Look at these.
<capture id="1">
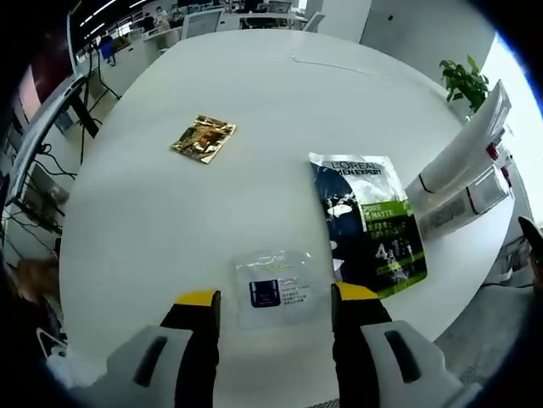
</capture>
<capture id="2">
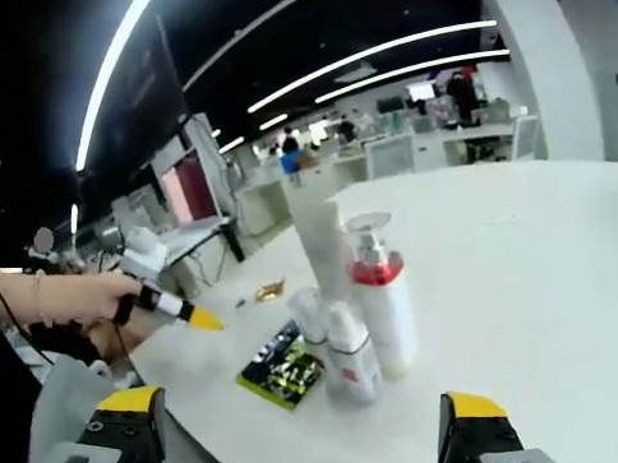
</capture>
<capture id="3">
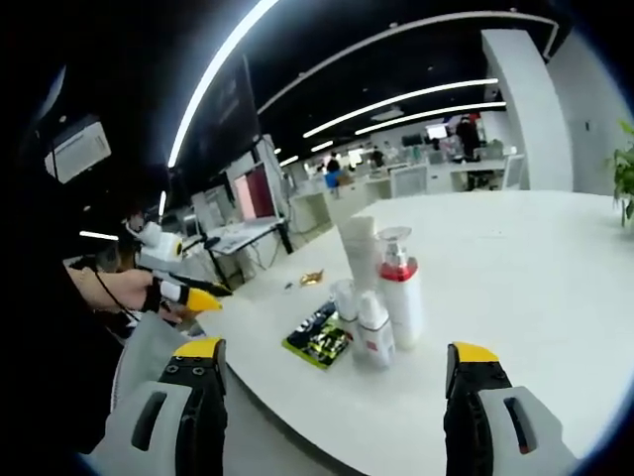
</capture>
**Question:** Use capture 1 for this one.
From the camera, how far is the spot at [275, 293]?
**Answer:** About 13.4 cm.

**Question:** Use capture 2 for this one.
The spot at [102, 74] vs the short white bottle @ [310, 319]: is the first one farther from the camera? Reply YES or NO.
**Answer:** YES.

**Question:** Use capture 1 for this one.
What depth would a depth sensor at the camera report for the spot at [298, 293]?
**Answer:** About 13.4 cm.

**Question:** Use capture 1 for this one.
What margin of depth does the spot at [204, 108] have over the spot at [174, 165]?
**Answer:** About 4.6 cm.

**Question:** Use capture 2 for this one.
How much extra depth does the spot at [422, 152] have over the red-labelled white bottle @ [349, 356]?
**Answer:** About 202.1 cm.

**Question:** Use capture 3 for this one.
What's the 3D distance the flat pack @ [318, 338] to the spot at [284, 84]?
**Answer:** About 393.0 cm.

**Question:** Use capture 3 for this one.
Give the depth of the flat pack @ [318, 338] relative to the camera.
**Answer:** About 32.9 cm.

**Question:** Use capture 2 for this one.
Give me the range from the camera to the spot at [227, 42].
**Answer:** About 283.7 cm.

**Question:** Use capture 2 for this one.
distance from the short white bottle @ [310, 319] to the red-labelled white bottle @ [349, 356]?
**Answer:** About 4.5 cm.

